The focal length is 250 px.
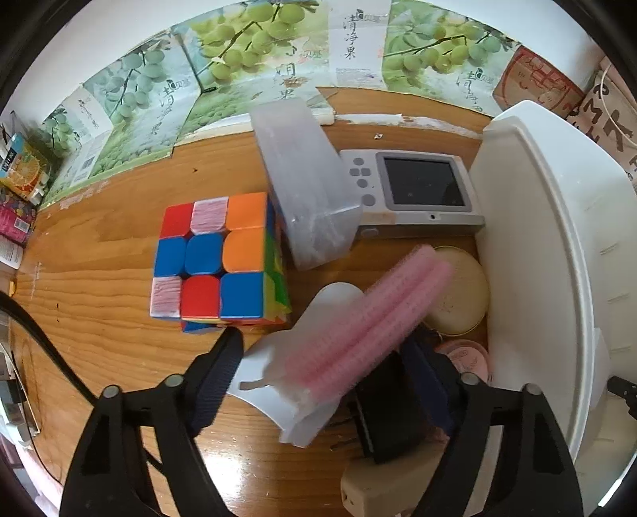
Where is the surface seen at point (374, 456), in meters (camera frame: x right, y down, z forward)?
(0.028, 0.096, 0.093)

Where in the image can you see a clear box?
(307,183)

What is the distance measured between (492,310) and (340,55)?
0.931 ft

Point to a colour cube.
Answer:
(215, 259)

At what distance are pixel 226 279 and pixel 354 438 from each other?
0.388 feet

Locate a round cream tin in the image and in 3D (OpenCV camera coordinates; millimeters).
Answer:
(462,294), at (85, 18, 127)

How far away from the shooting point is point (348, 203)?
3.93 inches

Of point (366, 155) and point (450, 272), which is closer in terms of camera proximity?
point (450, 272)

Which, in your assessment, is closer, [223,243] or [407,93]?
[223,243]

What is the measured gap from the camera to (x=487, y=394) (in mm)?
60

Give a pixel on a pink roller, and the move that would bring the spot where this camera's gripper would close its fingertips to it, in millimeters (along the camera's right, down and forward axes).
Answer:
(374, 318), offset (24, -12, -29)

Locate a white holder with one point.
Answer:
(265, 399)

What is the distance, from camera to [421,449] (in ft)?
0.312

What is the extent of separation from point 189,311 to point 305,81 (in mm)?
256

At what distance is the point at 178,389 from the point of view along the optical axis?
6.6 centimetres

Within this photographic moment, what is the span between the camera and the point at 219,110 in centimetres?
20.4

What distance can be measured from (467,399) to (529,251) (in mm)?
82

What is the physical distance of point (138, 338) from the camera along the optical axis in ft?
0.459

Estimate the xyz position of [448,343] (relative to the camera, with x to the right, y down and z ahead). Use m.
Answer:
(0.074, 0.045, 0.122)

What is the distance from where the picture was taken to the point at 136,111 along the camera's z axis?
0.216m

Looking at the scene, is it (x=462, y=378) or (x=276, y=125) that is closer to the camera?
(x=462, y=378)

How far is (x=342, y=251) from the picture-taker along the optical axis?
13.7cm
